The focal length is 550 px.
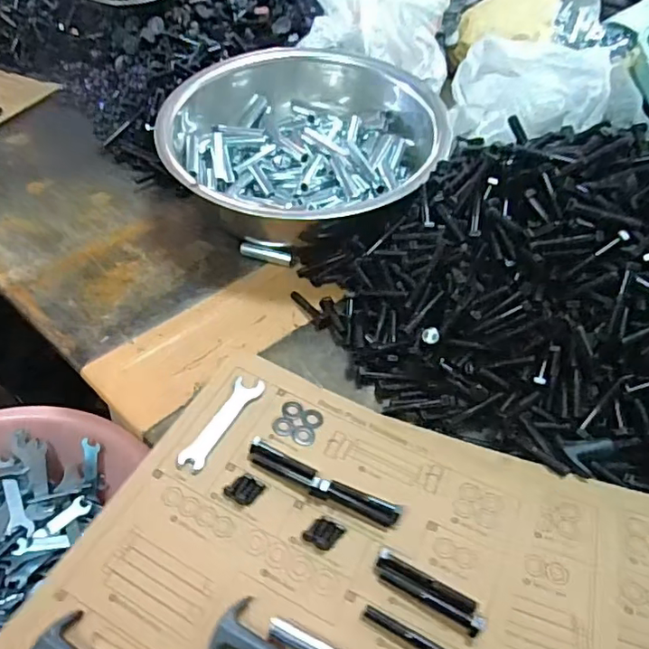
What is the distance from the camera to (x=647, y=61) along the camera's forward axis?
0.95m

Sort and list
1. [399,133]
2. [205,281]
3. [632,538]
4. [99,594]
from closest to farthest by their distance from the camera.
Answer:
[99,594]
[632,538]
[205,281]
[399,133]

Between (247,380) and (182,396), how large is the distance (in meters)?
0.07

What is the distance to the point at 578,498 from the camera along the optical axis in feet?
1.57

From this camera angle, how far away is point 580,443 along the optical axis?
517 millimetres

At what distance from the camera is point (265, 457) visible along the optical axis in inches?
17.83

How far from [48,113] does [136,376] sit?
65.5 cm

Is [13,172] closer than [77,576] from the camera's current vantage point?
No

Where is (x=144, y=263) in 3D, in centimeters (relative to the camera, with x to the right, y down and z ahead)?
(-22.5, -7.5, 67.7)

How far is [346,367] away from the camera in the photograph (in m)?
0.59

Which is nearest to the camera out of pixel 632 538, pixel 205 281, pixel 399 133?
pixel 632 538

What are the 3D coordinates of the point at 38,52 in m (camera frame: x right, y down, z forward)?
(-0.555, -0.521, 1.078)

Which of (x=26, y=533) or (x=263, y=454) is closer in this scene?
(x=263, y=454)

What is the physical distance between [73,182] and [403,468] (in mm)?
635

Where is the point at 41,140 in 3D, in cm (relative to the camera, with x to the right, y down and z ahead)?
(-46.2, -29.7, 89.1)

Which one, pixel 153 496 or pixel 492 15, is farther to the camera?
pixel 492 15

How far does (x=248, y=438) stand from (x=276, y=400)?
49 mm

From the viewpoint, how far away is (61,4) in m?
1.06

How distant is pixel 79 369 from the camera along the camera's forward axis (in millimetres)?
542

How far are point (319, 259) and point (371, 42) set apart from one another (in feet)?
1.27

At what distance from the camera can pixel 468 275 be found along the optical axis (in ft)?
1.89

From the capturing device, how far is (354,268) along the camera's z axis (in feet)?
2.07

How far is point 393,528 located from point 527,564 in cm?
10.4
